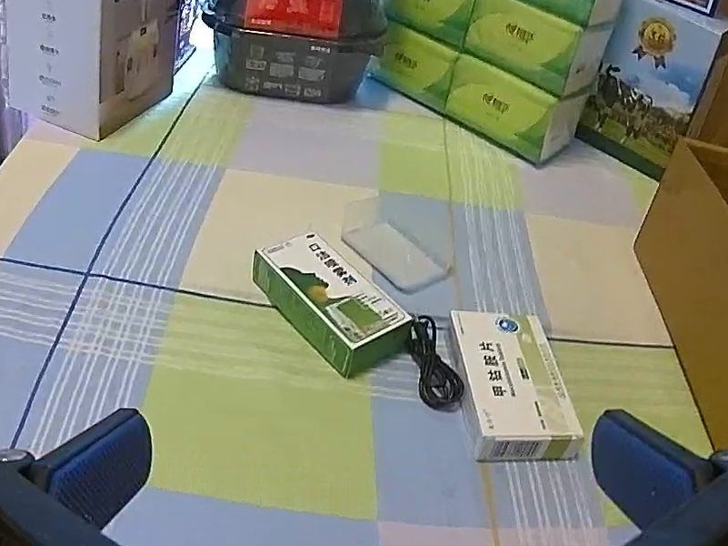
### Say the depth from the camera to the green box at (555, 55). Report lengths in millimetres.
about 666 millimeters

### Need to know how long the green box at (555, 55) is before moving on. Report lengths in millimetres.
about 149 millimeters

